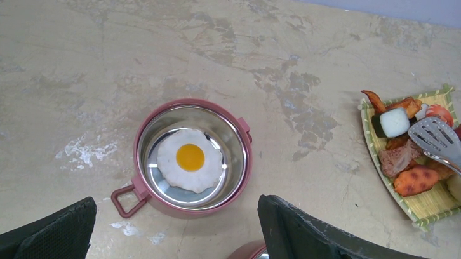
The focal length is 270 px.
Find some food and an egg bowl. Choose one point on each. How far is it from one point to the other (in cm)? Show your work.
Food: at (415, 181), depth ≈ 40.9 cm
Egg bowl: at (187, 113), depth ≈ 35.9 cm
Difference across the image ≈ 35.7 cm
Depth difference = 40.9 - 35.9 = 5.0 cm
Total distance = √(difference across the image² + depth difference²) = √(35.7² + 5.0²) = 36.0 cm
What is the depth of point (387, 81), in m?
0.517
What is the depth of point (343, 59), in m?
0.513
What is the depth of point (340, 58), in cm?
51.2
